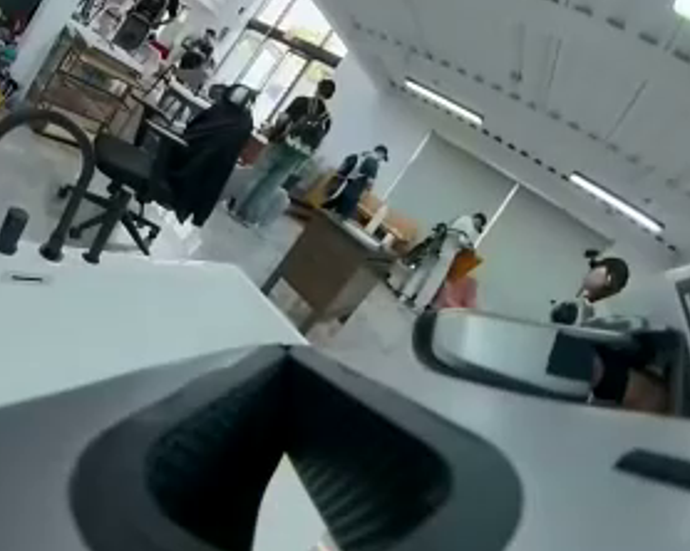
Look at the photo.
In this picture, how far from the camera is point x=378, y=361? 9.3 ft.
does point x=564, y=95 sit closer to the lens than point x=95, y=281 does No.
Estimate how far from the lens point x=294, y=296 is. 8.9 ft.
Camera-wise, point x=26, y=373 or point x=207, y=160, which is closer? Point x=26, y=373.
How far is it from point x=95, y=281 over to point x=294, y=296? 6.8 ft.
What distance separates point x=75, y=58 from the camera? 5.6 ft.
